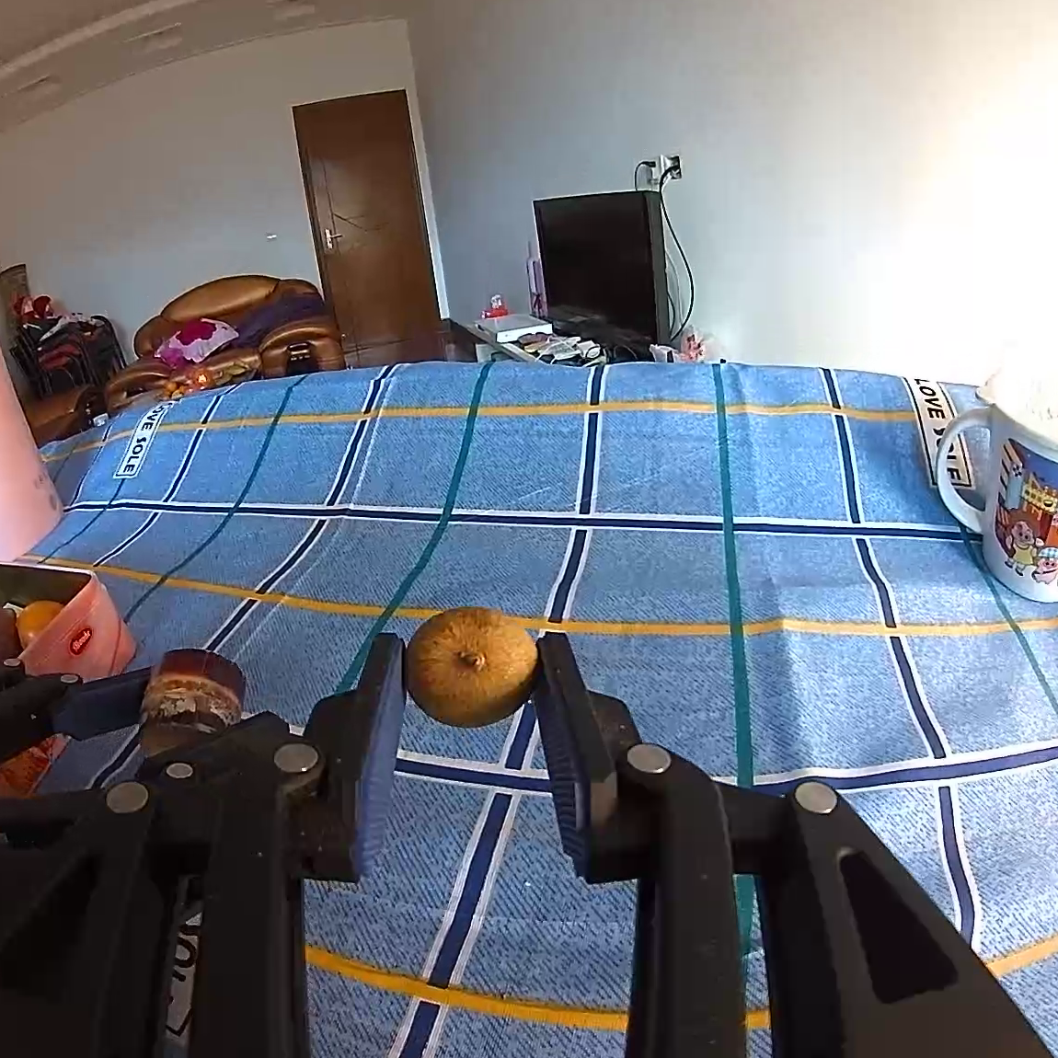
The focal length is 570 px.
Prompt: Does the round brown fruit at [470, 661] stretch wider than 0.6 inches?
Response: yes

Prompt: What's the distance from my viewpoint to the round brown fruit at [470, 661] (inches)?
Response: approx. 4.2 inches

